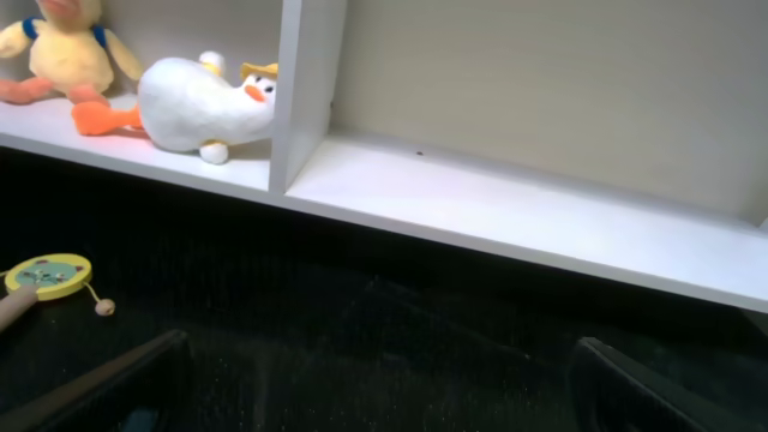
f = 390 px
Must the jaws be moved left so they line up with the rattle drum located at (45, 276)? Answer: Yes.
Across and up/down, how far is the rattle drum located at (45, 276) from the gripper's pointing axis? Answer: 9.9 in left, 3.9 in down.
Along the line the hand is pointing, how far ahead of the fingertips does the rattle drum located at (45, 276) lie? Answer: 6.1 in.
